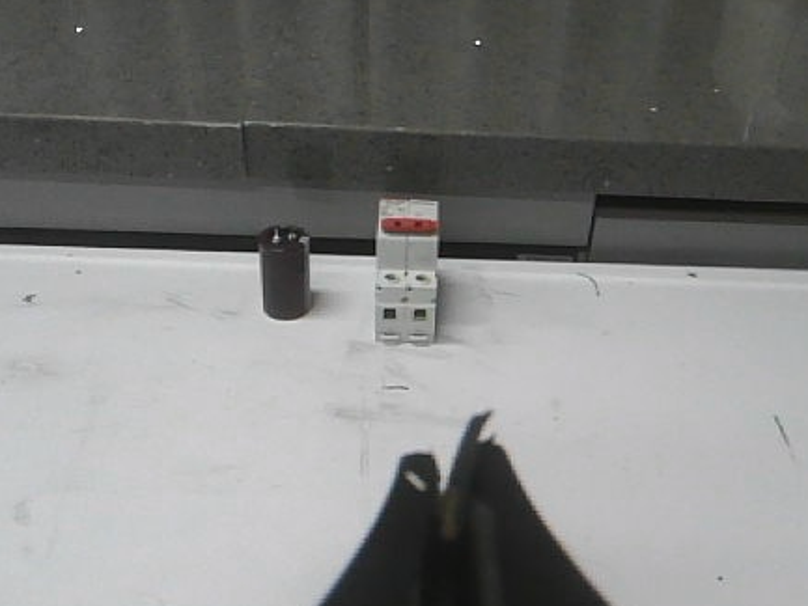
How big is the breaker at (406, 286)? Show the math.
Physical size ≈ 8.3 cm
Opposite edges: (406, 200), (406, 342)
Size in pixels = 342 - 200 = 142 px
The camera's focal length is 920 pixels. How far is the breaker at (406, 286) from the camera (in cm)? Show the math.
Distance from the camera = focal length * physical size / size in pixels = 920 * 8.3 / 142 = 53.8 cm
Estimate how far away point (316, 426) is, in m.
0.481
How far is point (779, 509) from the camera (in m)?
0.446
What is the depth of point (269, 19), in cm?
72.3
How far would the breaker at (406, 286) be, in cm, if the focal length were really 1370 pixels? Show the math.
Distance from the camera = focal length * physical size / size in pixels = 1370 * 8.3 / 142 = 80.1 cm
